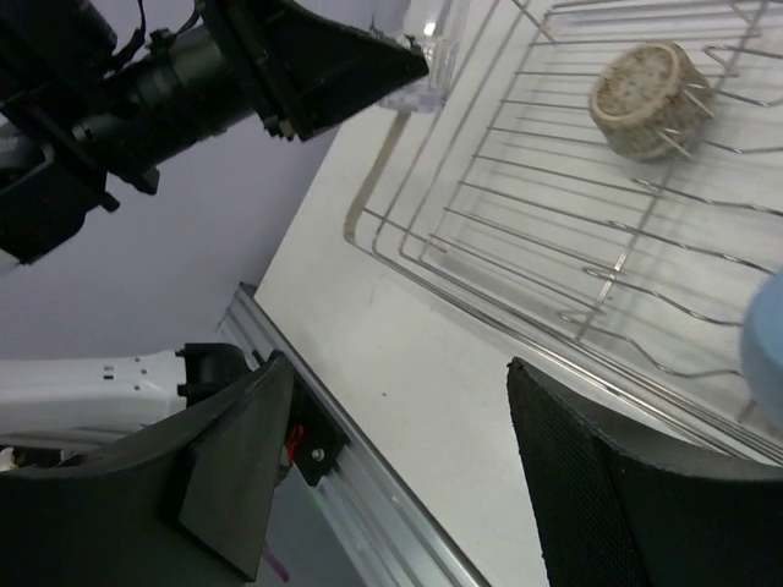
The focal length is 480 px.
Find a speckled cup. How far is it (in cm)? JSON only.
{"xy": [640, 98], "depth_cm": 31.5}
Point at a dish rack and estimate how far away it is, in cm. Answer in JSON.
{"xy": [620, 265], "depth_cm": 36.1}
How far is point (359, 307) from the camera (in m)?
0.570
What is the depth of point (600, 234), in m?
0.381
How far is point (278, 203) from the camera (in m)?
0.766
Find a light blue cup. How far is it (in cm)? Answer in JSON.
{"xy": [762, 324], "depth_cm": 17.8}
